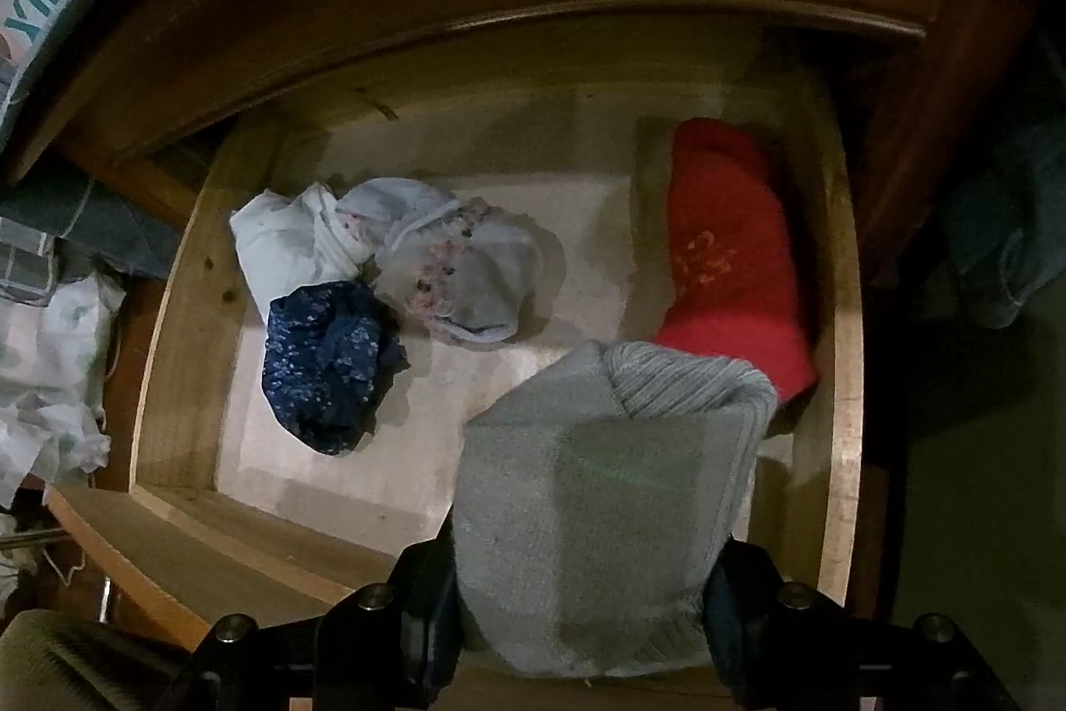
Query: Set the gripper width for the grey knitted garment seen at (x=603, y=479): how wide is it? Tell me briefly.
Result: I'd put it at 5.0 cm.
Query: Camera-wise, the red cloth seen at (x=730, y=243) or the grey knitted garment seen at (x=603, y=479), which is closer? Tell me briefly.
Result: the grey knitted garment
